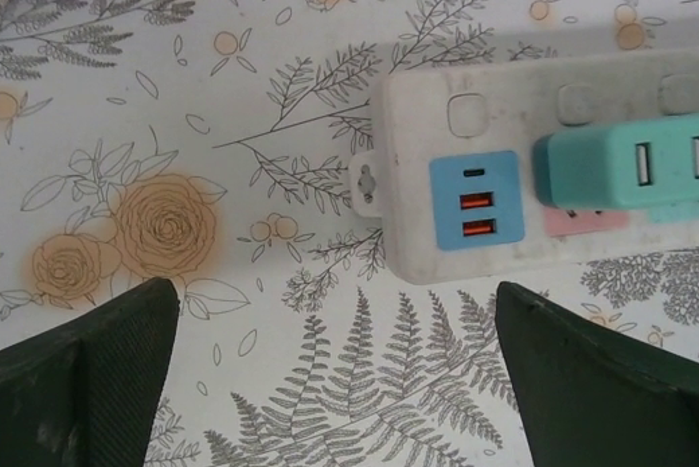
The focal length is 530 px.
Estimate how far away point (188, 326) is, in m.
0.21
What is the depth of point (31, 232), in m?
0.21
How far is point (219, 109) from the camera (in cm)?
21.2
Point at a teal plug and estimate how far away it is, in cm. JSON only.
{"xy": [674, 159], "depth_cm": 15.2}
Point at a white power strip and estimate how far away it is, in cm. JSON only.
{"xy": [452, 112], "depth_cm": 19.2}
